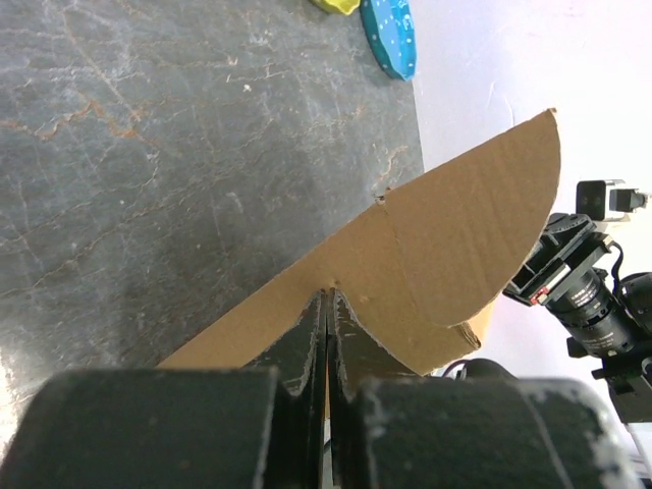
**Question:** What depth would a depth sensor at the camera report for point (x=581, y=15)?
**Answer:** 66.1 cm.

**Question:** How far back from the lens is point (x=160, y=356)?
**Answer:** 25.5 cm.

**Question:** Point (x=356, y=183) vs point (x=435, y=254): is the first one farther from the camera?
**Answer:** Yep.

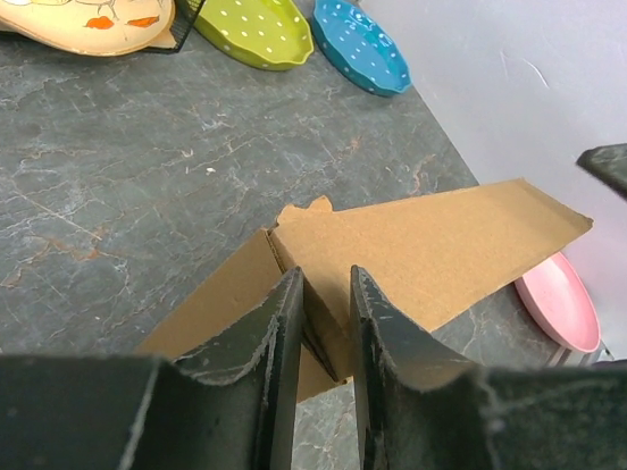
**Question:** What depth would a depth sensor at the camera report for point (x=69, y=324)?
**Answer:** 27.5 cm.

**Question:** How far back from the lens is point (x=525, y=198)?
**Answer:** 30.4 cm.

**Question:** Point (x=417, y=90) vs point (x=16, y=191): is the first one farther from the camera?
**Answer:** Yep.

